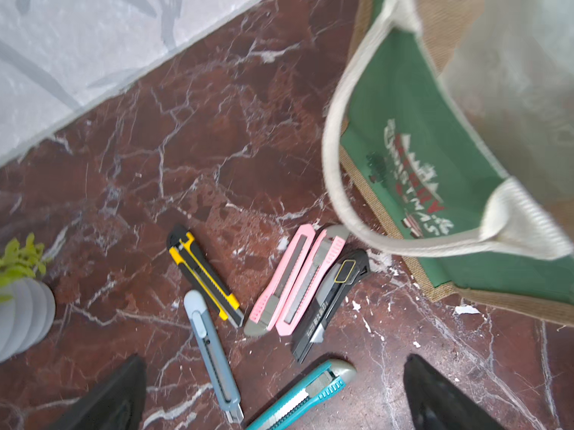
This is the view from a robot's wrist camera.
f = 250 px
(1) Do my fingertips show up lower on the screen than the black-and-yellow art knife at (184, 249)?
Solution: Yes.
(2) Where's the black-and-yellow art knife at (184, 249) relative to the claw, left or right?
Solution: That's left.
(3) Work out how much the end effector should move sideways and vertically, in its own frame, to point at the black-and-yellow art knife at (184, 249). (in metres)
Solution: Move 0.130 metres left and 0.101 metres down.
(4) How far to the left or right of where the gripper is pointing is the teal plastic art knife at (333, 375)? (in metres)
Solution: 0.068 metres right.
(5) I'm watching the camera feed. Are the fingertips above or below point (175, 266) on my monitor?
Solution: In the photo, the fingertips are below point (175, 266).
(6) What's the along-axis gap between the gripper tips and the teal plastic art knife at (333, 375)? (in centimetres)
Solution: 13.6 centimetres or so.
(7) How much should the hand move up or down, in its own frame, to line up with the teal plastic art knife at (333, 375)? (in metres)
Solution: It's 0.203 metres down.
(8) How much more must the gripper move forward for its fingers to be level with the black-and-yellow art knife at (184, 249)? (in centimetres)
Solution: 24.2 centimetres forward.
